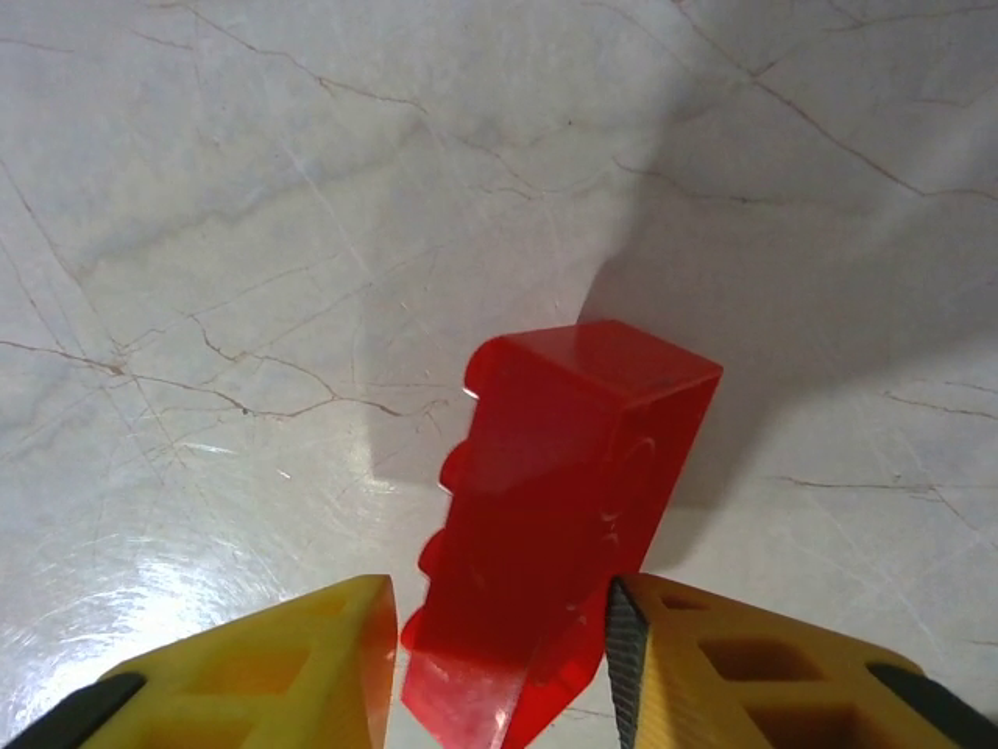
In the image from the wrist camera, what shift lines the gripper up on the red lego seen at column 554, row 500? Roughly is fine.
Right by 1 centimetre, up by 3 centimetres.

